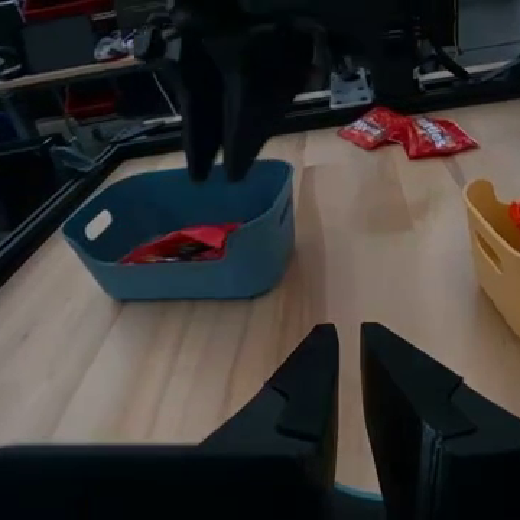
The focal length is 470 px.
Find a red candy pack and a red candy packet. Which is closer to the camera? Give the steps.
Red candy pack: pixel (432, 137), depth ≈ 46.1 cm
Red candy packet: pixel (195, 244), depth ≈ 31.8 cm
Compare the depths: 31.8 < 46.1
Closer to the camera: red candy packet
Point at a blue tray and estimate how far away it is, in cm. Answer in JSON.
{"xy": [153, 202], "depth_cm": 38.1}
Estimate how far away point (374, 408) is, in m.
0.089
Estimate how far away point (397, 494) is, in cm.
7.7
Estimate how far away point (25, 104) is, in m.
2.748
